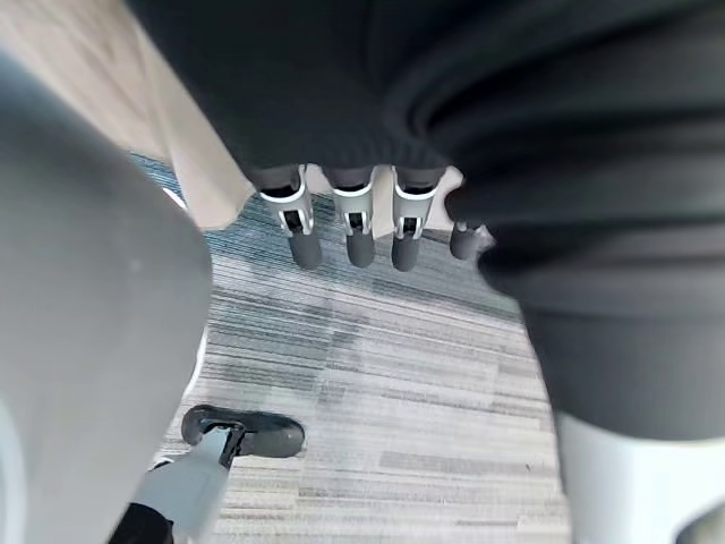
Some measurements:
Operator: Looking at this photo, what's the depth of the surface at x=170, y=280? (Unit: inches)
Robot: 4.0
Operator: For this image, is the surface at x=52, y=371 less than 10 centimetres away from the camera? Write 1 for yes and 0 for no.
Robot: 1
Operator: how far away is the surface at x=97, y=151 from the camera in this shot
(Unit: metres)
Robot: 0.085
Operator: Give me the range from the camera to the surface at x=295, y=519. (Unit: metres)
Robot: 0.566
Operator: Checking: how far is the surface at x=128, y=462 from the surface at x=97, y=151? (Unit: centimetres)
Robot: 8.3
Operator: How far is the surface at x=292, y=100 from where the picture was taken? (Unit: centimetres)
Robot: 7.2
